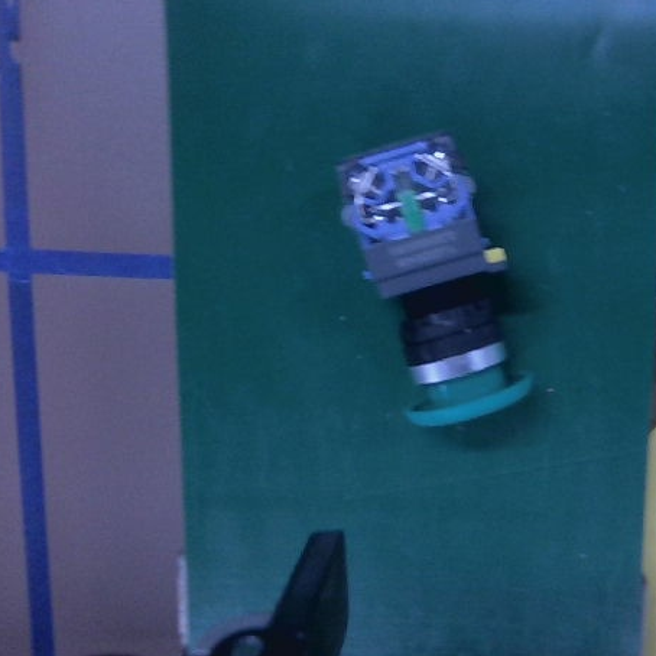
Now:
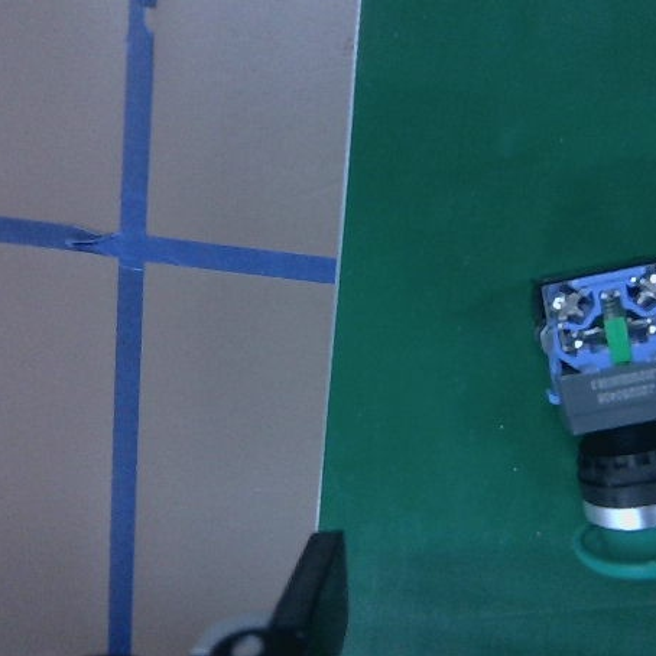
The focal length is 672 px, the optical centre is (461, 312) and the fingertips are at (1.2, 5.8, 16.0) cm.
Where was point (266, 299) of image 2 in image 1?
[140, 299]
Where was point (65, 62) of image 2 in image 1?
out of view
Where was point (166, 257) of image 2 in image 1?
[51, 268]
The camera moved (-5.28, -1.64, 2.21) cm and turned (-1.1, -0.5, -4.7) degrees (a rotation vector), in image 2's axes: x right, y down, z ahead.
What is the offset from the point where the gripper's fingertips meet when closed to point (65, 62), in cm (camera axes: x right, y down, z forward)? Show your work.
Same point in image 1: out of view, so can't triangulate
Depth by eye ≈ 24.7 cm
Right of the camera = (x - centre x) × depth / focal length = (65 - 461) × 24.7 / 672 = -14.6 cm
Down from the camera = (y - centre y) × depth / focal length = (62 - 312) × 24.7 / 672 = -9.2 cm
Offset = (right, down, depth) - fingertips = (-14.6, -9.2, 24.7) - (1.2, 5.8, 16.0) = (-15.8, -15.0, 8.7) cm
Between the fingers? no
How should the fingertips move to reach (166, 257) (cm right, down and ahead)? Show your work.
Same point in image 1: (51, 268)
Lens distortion: small
Without the rotation = (51, 268) rotated by (1.1, 0.5, 4.7) degrees = (64, 222)
Shift in x = 64 - 166 = -102 px
Pixels from centre = 64 - 461 = -397 px
Depth = (focal length × move right - pixels from centre × move ahead) / shift = (672 × (-5.28) - (-397) × 2.21) / (-102) = (-3548.16 - (-877.37)) / (-102) = -2670.79 / (-102) = 26.2 cm
Right of the camera = (x - centre x) × depth / focal length = (166 - 461) × 26.2 / 672 = -11.5 cm
Down from the camera = (y - centre y) × depth / focal length = (257 - 312) × 26.2 / 672 = -2.1 cm
Offset = (right, down, depth) - fingertips = (-11.5, -2.1, 26.2) - (1.2, 5.8, 16.0) = (-12.7, -7.9, 10.2) cm
Between the fingers? no
